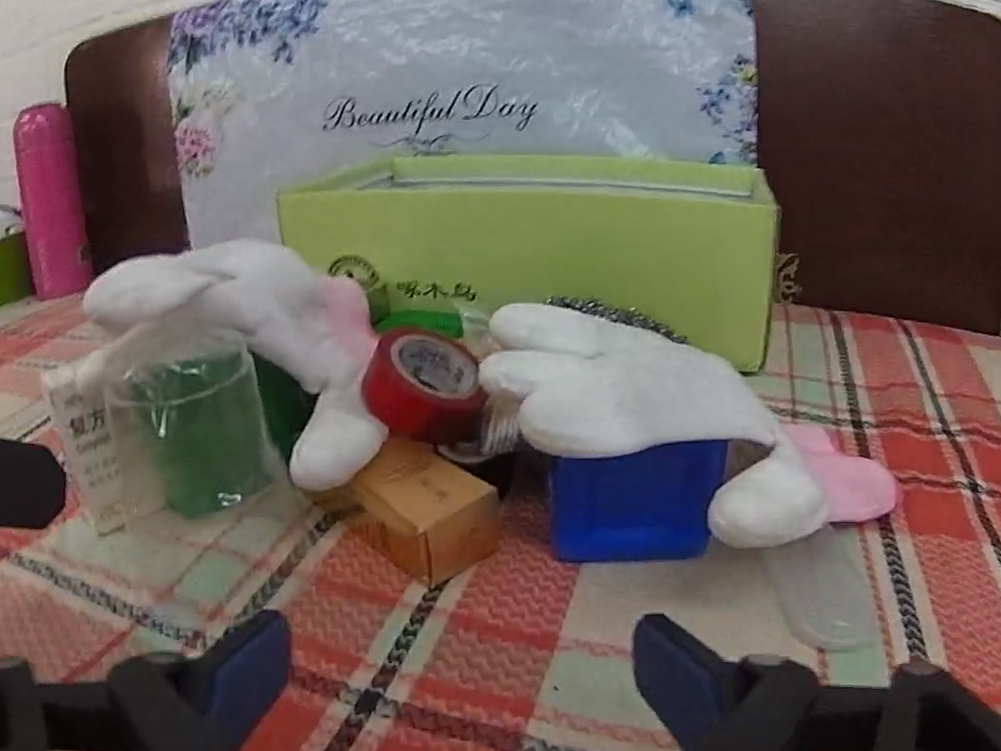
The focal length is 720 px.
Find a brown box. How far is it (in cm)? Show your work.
Position in the image: (427, 513)
Edges: (366, 467), (486, 557)
Size in pixels = √((486 − 366)² + (557 − 467)²) = 150 px
Real size ≈ 5.0 cm
Distance from the camera = focal length × real size / size in pixels = 720 × 5.0 / 150 = 24.0 cm
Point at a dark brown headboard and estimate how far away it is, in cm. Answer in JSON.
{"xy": [890, 94], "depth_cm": 37.4}
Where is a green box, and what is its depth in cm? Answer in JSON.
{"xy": [672, 241], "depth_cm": 32.4}
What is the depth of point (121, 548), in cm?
24.3
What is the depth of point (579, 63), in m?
0.439
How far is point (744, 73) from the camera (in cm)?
40.6
